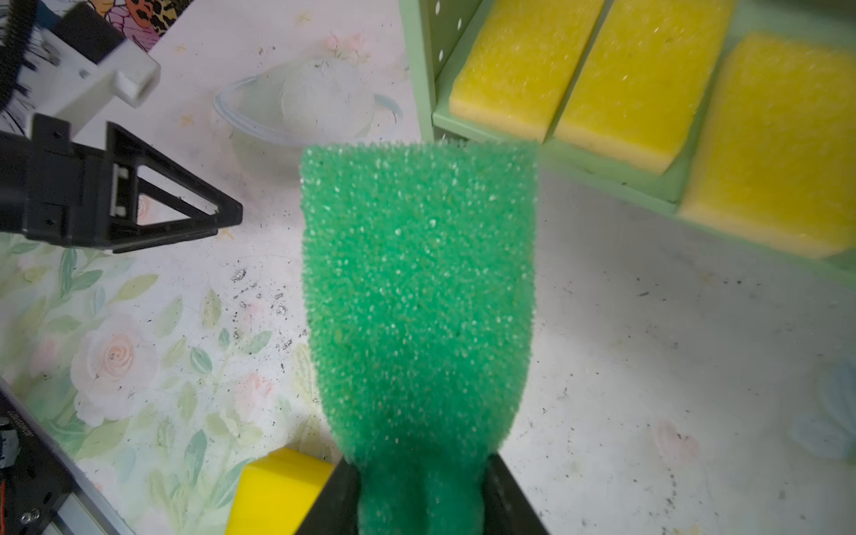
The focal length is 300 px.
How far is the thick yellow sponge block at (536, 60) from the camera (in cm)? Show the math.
Real size ≈ 6.7 cm
Opposite edges: (478, 35), (571, 76)
Size in the image = √((571 - 478)² + (76 - 35)²) = 102 px
Distance from the camera = focal length · real size / size in the image = 300 · 6.7 / 102 = 19.7 cm
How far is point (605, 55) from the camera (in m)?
0.187
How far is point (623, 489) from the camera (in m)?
0.254
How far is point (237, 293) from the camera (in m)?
0.343
